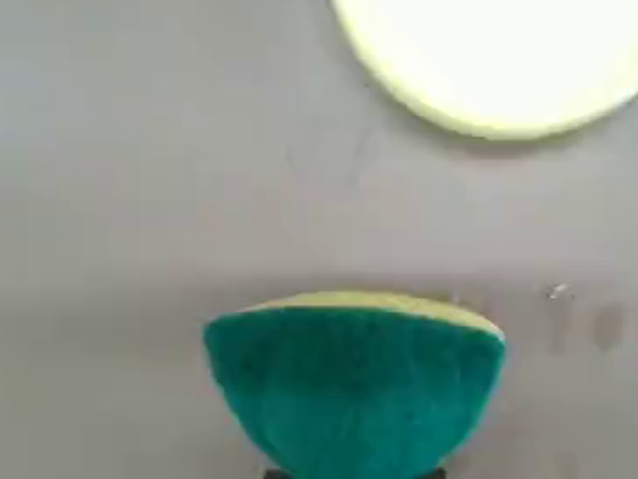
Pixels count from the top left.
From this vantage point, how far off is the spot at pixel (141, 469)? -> approx. 294 millimeters
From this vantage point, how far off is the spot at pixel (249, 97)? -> approx. 271 millimeters
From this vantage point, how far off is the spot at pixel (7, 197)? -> approx. 293 millimeters
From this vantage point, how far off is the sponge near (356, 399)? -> approx. 125 millimeters
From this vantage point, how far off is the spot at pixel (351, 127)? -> approx. 264 millimeters
